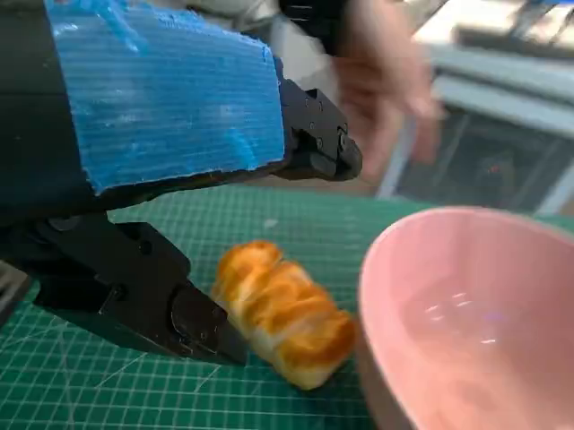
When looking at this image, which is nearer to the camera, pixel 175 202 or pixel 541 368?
pixel 541 368

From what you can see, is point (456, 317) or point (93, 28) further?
point (456, 317)

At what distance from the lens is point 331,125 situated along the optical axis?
0.120 m

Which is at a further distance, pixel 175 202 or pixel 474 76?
pixel 474 76

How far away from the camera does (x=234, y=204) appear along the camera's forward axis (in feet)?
1.232

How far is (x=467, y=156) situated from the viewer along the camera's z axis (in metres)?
1.173

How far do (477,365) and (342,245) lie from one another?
0.497ft

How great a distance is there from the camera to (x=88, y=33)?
0.165 feet

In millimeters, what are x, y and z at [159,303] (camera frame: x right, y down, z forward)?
(-30, 20, 83)

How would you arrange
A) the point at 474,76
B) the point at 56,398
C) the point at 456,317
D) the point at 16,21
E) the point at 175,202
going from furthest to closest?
the point at 474,76 > the point at 175,202 > the point at 456,317 > the point at 56,398 > the point at 16,21

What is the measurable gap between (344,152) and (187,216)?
25.6 cm

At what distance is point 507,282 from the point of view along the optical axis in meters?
0.259

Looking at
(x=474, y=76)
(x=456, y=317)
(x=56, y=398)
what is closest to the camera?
(x=56, y=398)

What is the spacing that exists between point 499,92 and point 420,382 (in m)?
0.884

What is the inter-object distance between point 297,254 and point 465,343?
6.03 inches

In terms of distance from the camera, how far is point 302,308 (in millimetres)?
217

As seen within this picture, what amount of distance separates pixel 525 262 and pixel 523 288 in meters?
0.020

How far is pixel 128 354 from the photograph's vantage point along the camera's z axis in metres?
0.233

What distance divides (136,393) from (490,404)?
22.8 centimetres

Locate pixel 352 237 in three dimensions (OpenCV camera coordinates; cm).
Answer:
(6.9, 2.1, 36.1)

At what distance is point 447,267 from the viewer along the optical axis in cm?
26.0

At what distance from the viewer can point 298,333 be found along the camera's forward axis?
21.0 cm

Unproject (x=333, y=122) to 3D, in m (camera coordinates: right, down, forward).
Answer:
(0.016, -0.033, 0.121)
